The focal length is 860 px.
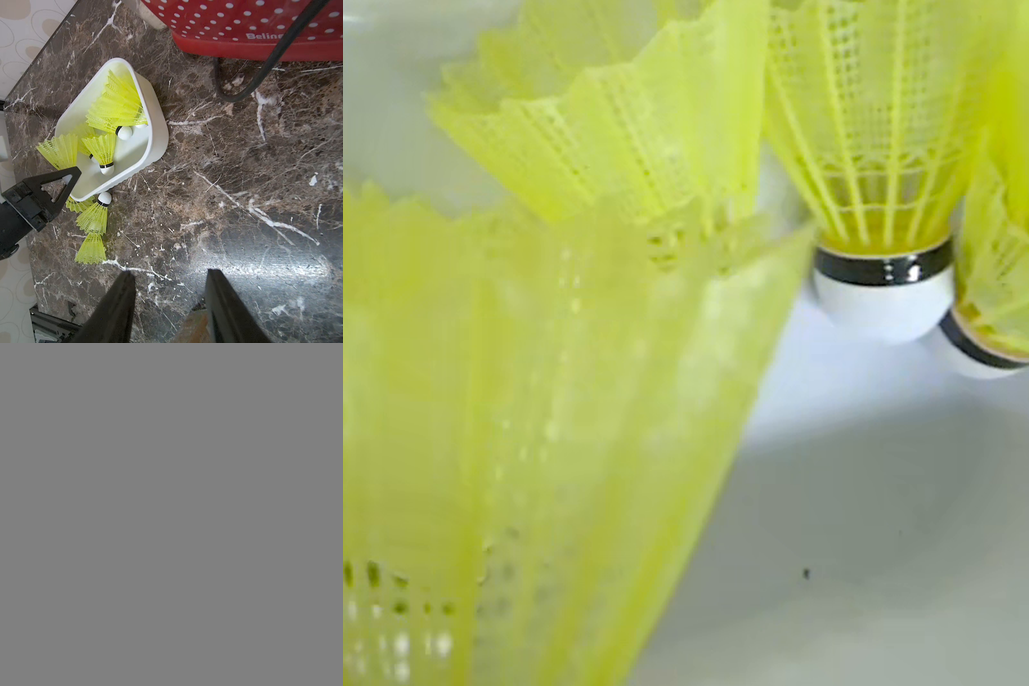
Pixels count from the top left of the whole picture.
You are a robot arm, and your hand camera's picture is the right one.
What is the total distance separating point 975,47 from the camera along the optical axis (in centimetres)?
17.1

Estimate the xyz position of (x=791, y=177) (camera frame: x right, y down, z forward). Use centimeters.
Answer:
(1.8, -3.1, 18.2)

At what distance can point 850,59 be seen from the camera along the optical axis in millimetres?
167

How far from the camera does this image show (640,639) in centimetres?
7.8

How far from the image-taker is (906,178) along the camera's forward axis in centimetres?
18.4

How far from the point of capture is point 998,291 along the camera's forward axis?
7.30 inches

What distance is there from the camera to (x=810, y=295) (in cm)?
21.5

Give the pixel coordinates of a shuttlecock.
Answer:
[427,495]

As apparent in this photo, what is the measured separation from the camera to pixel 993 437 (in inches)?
9.33

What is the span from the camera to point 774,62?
0.541ft

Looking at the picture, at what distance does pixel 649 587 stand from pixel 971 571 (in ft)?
0.509

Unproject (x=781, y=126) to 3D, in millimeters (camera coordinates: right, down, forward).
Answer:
(16, -39, 175)

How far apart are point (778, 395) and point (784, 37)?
0.079m
